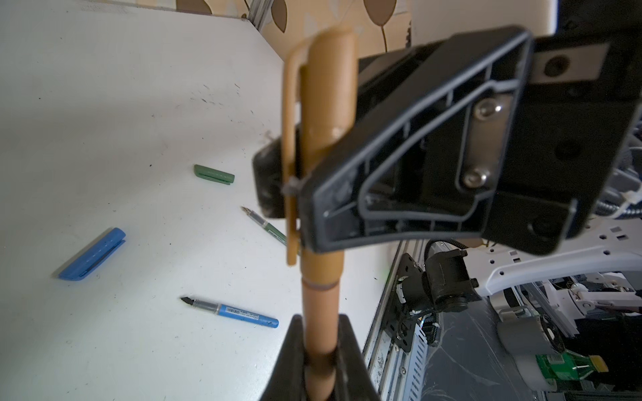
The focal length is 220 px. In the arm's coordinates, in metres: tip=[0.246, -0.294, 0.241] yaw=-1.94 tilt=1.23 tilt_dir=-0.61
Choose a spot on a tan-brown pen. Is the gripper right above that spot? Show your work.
Tan-brown pen: pixel (322, 61)
Spot straight below the gripper: (200, 371)
Gap right in the image ≈ -0.047 m (measured parallel to the ground, though from here the point appears right of the landing spot)
Gap up in the image ≈ 0.029 m
Image right, in the arm's axes = (cos(yaw), sin(yaw)) = (cos(-1.94), sin(-1.94)) = (-0.361, -0.933)
Image up, in the arm's axes = (-sin(yaw), cos(yaw)) = (0.933, -0.361)
Move = gap right · image right + gap up · image up = -0.047 · (-0.361, -0.933) + 0.029 · (0.933, -0.361) = (0.044, 0.033) m
Goal = tip + move = (0.246, -0.294) + (0.044, 0.033) = (0.290, -0.261) m
Distance to move = √(0.044² + 0.033²) = 0.055 m
Lined up (within 0.02 m)? 0.055 ≥ 0.02, so no
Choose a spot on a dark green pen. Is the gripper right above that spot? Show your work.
Dark green pen: pixel (268, 227)
Spot straight below the gripper: (200, 371)
Gap right in the image ≈ 0.045 m
Gap up in the image ≈ 0.176 m
Image right, in the arm's axes = (cos(yaw), sin(yaw)) = (cos(-1.94), sin(-1.94)) = (-0.361, -0.933)
Image up, in the arm's axes = (-sin(yaw), cos(yaw)) = (0.933, -0.361)
Move = gap right · image right + gap up · image up = 0.045 · (-0.361, -0.933) + 0.176 · (0.933, -0.361) = (0.148, -0.106) m
Goal = tip + move = (0.246, -0.294) + (0.148, -0.106) = (0.394, -0.400) m
Distance to move = √(0.148² + (-0.106)²) = 0.182 m
Lined up (within 0.02 m)? 0.182 ≥ 0.02, so no
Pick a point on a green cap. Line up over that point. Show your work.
Green cap: pixel (206, 173)
Spot straight below the gripper: (200, 371)
Gap right in the image ≈ -0.067 m (measured parallel to the ground, though from here the point appears right of the landing spot)
Gap up in the image ≈ 0.224 m
Image right, in the arm's axes = (cos(yaw), sin(yaw)) = (cos(-1.94), sin(-1.94)) = (-0.361, -0.933)
Image up, in the arm's axes = (-sin(yaw), cos(yaw)) = (0.933, -0.361)
Move = gap right · image right + gap up · image up = -0.067 · (-0.361, -0.933) + 0.224 · (0.933, -0.361) = (0.233, -0.018) m
Goal = tip + move = (0.246, -0.294) + (0.233, -0.018) = (0.479, -0.312) m
Distance to move = √(0.233² + (-0.018)²) = 0.234 m
Lined up before the move (within 0.02 m)? 0.234 ≥ 0.02, so no
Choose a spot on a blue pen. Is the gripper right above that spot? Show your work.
Blue pen: pixel (221, 309)
Spot straight below the gripper: (200, 371)
Gap right in the image ≈ 0.005 m
Gap up in the image ≈ 0.056 m
Image right, in the arm's axes = (cos(yaw), sin(yaw)) = (cos(-1.94), sin(-1.94)) = (-0.361, -0.933)
Image up, in the arm's axes = (-sin(yaw), cos(yaw)) = (0.933, -0.361)
Move = gap right · image right + gap up · image up = 0.005 · (-0.361, -0.933) + 0.056 · (0.933, -0.361) = (0.050, -0.025) m
Goal = tip + move = (0.246, -0.294) + (0.050, -0.025) = (0.296, -0.319) m
Distance to move = √(0.050² + (-0.025)²) = 0.056 m
Lined up (within 0.02 m)? 0.056 ≥ 0.02, so no
